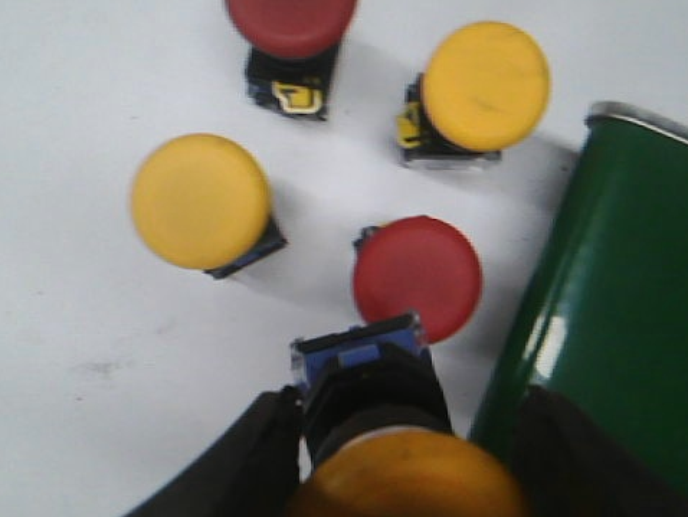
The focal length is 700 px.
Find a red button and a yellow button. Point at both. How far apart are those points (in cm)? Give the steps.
Red button: at (291, 9), depth ≈ 20.0 cm
Yellow button: at (487, 77), depth ≈ 20.7 cm
Offset in the image plane ≈ 5.9 cm
Depth offset = 20.7 - 20.0 = 0.7 cm
Total distance = sqrt(offset in the image plane^2 + depth offset^2) = sqrt(5.9^2 + 0.7^2) = 5.9 cm
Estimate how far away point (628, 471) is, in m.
0.093
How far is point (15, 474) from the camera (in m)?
0.266
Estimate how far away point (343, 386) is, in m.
0.145
